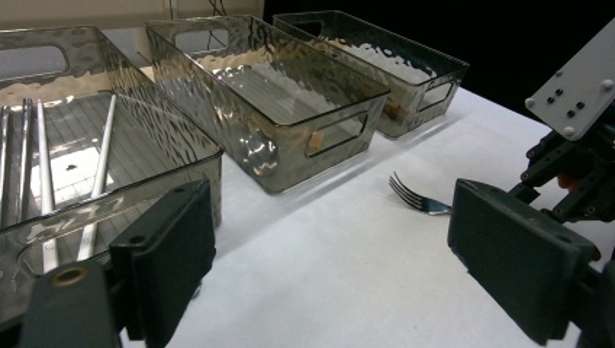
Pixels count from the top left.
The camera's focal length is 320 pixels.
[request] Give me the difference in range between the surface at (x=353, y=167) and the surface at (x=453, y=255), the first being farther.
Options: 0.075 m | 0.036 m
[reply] 0.075 m
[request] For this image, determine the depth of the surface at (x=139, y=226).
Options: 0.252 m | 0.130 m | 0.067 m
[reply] 0.067 m
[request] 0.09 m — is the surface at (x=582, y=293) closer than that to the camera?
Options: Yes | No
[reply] Yes
